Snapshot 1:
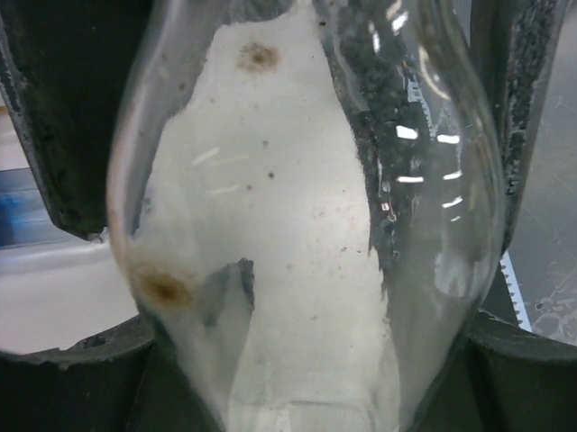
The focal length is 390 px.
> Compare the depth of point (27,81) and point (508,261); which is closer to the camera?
point (27,81)
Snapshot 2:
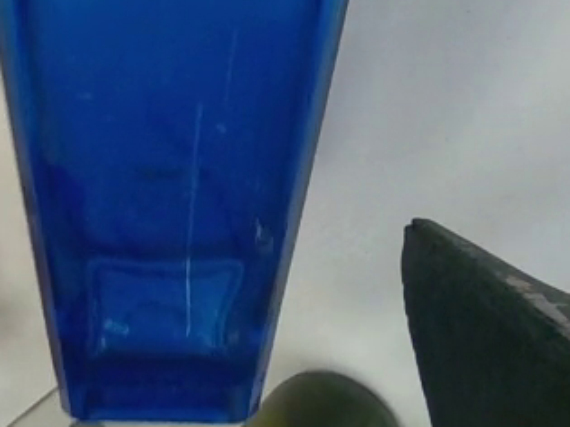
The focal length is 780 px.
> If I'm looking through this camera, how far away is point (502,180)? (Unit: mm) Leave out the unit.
308
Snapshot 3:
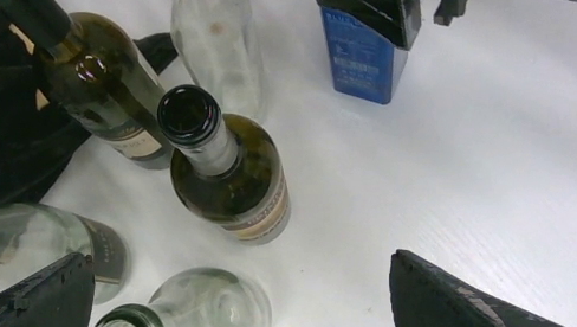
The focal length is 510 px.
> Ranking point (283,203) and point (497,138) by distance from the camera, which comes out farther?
point (497,138)
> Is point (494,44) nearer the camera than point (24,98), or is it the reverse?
point (24,98)
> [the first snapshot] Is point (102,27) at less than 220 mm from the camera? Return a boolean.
true
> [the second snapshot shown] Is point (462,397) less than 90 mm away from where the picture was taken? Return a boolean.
false
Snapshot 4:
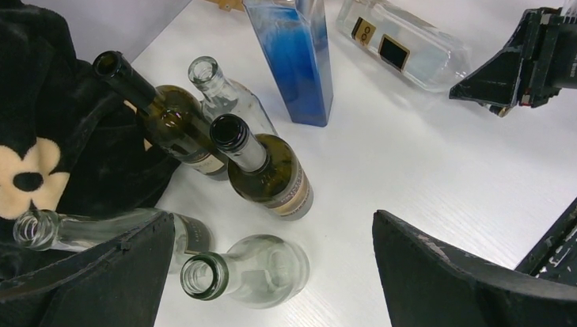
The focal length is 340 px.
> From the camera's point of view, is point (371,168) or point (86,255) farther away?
point (371,168)
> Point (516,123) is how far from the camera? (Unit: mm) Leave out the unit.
501
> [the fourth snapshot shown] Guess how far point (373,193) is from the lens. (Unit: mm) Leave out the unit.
506
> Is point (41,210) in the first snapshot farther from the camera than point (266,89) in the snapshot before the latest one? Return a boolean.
false
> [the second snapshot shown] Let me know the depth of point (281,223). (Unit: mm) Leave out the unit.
181
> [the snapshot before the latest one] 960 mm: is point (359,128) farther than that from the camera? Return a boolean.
false
